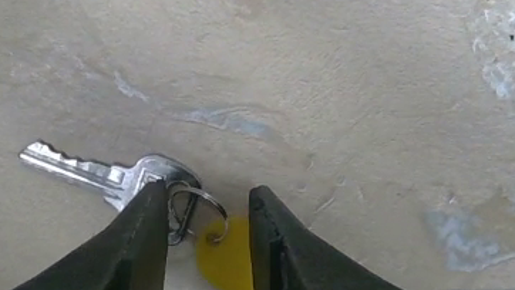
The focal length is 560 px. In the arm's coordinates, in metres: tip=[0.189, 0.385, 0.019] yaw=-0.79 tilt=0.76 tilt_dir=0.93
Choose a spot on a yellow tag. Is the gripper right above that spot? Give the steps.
Yellow tag: pixel (222, 260)
Going straight down, the gripper lands at: (205, 192)
Gap right in the picture: about 0.005 m
Gap up in the picture: about -0.020 m
Picture right, in the arm's axes = (cos(yaw), sin(yaw)) = (cos(-0.79), sin(-0.79)) = (0.704, -0.710)
Picture up, in the arm's axes = (-sin(yaw), cos(yaw)) = (0.710, 0.704)
Move = gap right * picture right + gap up * picture up = 0.005 * (0.704, -0.710) + (-0.020) * (0.710, 0.704) = (-0.011, -0.018) m
Target = tip + move = (0.189, 0.385) + (-0.011, -0.018) = (0.178, 0.367) m
Length of the move = sqrt((-0.011)^2 + (-0.018)^2) = 0.021 m
Lined up (within 0.02 m)? 0.021 >= 0.02, so no
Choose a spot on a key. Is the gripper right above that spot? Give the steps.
Key: pixel (118, 182)
Going straight down, the gripper lands at: (205, 192)
Gap right in the picture: about -0.025 m
Gap up in the picture: about 0.001 m
Picture right, in the arm's axes = (cos(yaw), sin(yaw)) = (cos(-0.79), sin(-0.79)) = (0.704, -0.710)
Picture up, in the arm's axes = (-sin(yaw), cos(yaw)) = (0.710, 0.704)
Move = gap right * picture right + gap up * picture up = -0.025 * (0.704, -0.710) + 0.001 * (0.710, 0.704) = (-0.017, 0.018) m
Target = tip + move = (0.189, 0.385) + (-0.017, 0.018) = (0.172, 0.403) m
Length of the move = sqrt((-0.017)^2 + 0.018^2) = 0.025 m
Lined up (within 0.02 m)? 0.025 >= 0.02, so no
